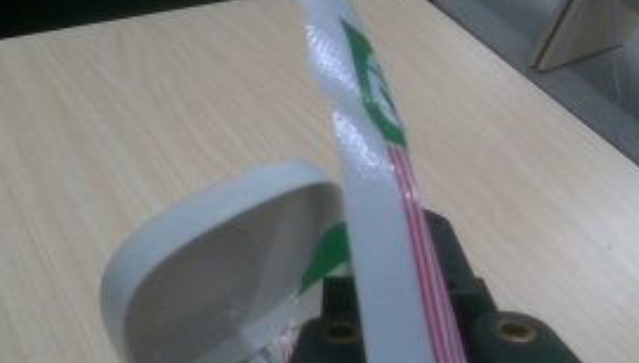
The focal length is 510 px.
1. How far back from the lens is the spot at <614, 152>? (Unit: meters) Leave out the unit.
0.465
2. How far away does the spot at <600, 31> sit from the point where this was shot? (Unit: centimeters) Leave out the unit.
189.3
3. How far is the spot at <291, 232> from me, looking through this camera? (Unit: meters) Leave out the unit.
0.152
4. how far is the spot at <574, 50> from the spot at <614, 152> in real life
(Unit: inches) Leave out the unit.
64.7
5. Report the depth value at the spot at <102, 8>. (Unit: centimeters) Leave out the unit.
67.5
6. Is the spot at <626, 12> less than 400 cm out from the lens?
yes
